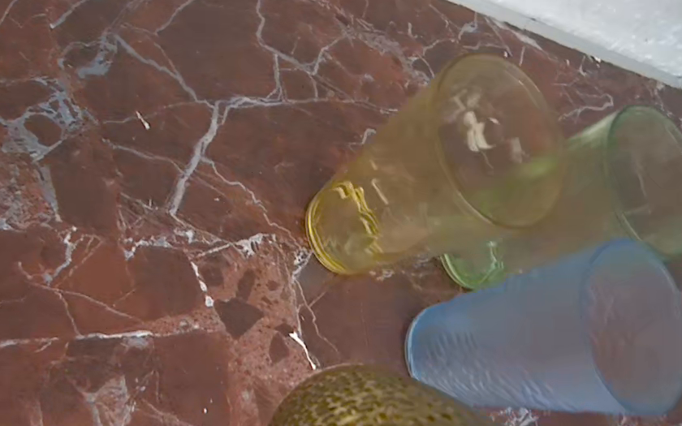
The surface at column 506, row 174 is at a depth of 11 inches.
Going straight from the surface at column 506, row 174 to the surface at column 25, row 416 covers 11 inches.
The surface at column 284, row 79 appears at a camera distance of 16 inches.
From the lens, the surface at column 173, row 337 is about 12 inches away.
From the viewpoint of this photo, the surface at column 196, row 352 is 12 inches away.
Between the surface at column 137, row 354 and the surface at column 25, row 416, the one that comes first in depth is the surface at column 25, row 416.
Going straight from the surface at column 111, row 339 to the surface at column 284, row 79 covers 8 inches.
